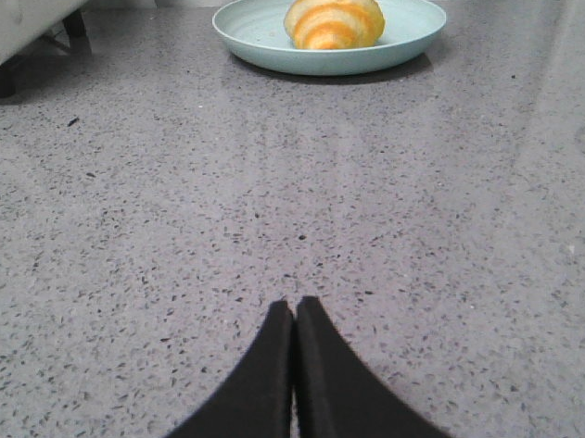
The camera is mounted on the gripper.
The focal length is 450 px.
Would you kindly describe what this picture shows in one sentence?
A speckled grey countertop with a pale blue-green plate holding a golden, ridged, croissant-like item at the top, and the dark tip of a gripper at the bottom.
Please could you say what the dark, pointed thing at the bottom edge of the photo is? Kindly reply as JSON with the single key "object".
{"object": "gripper"}
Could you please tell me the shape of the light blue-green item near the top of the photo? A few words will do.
Round, with a raised rim
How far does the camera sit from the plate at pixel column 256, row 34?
It's roughly 0.436 m from the lens.
